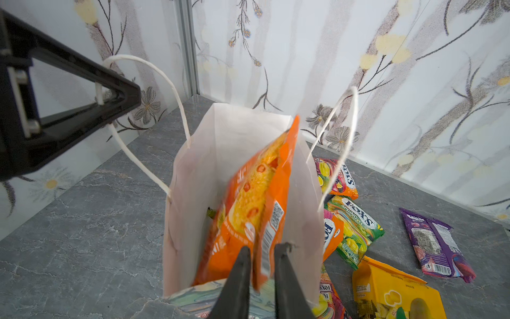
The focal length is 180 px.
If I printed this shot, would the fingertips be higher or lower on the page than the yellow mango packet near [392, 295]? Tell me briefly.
In the shot, the fingertips appear higher than the yellow mango packet near [392, 295].
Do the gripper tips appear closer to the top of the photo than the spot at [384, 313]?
Yes.
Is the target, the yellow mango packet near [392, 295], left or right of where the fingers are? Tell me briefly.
Hmm, right.
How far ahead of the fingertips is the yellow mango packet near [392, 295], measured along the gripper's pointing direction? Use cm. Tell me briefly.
The yellow mango packet near [392, 295]: 12.5 centimeters.
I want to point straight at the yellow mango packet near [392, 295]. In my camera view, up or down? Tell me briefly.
It has to go down to point at the yellow mango packet near [392, 295].
